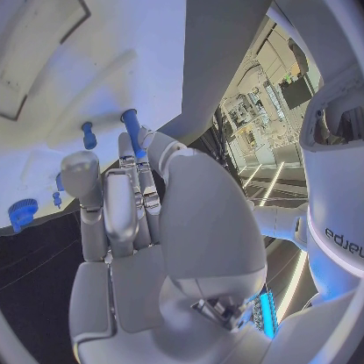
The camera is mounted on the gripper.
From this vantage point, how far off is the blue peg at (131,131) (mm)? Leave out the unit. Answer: 123
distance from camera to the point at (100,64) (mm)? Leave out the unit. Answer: 56
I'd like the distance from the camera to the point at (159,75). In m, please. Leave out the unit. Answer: 0.112
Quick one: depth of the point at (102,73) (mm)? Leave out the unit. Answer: 64
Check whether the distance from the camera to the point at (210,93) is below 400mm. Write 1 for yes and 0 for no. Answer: 1
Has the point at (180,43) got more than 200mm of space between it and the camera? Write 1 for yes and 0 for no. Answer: 0
